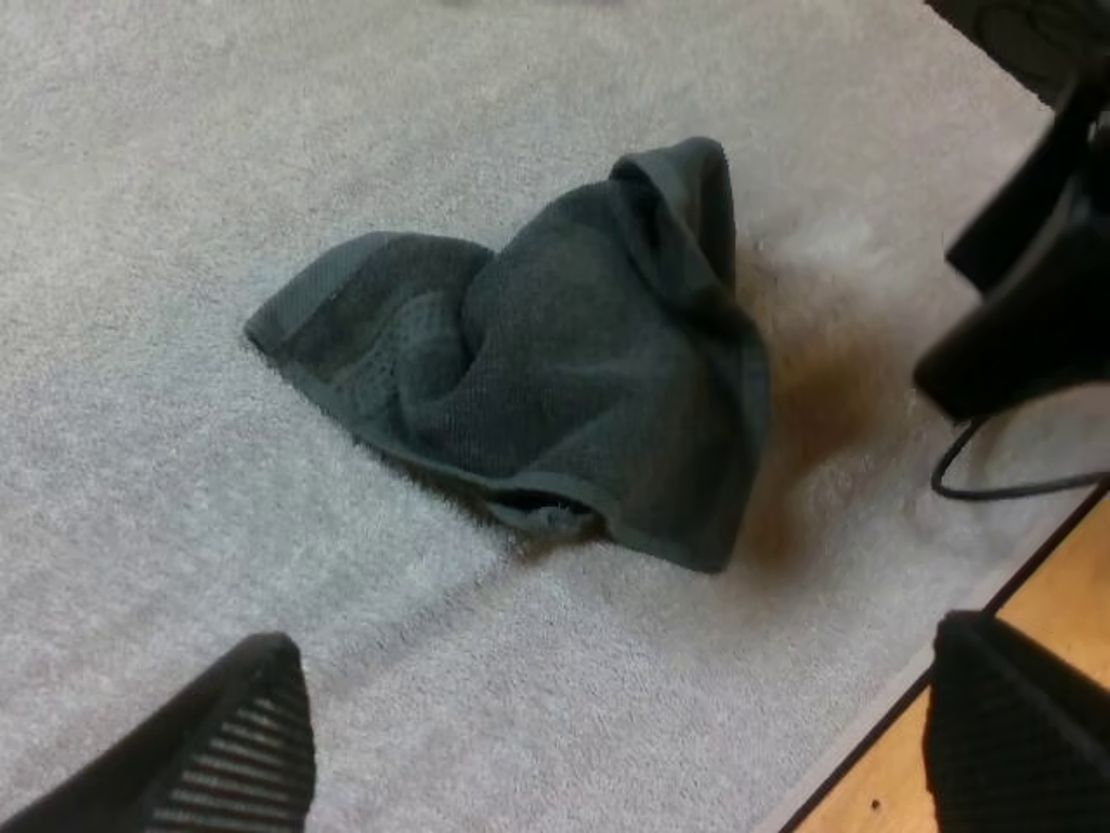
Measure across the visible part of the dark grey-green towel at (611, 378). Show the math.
Actual size ≈ 17.9 cm
Opposite edges: (362, 442), (760, 340)
Size in the image = √((760 - 362)² + (442 - 340)²) = 411 px
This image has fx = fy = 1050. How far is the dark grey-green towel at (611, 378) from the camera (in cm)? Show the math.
Distance from the camera = focal length · actual size / size in the image = 1050 · 17.9 / 411 = 45.7 cm
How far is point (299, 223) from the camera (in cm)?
48.2
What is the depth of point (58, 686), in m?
0.36
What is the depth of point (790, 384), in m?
0.50
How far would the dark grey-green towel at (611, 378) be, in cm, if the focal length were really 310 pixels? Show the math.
Distance from the camera = focal length · actual size / size in the image = 310 · 17.9 / 411 = 13.5 cm
